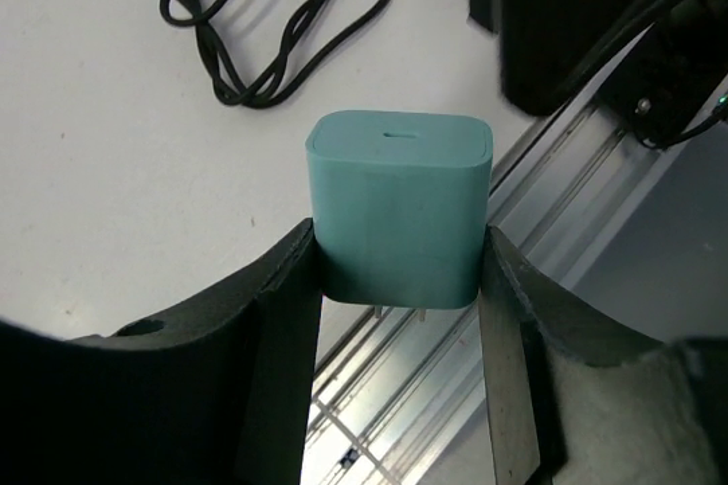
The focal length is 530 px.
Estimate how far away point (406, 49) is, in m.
0.438
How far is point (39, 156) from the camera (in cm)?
42.0
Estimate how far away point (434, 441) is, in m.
0.352
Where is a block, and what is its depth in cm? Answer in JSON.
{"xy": [396, 179], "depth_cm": 11.6}
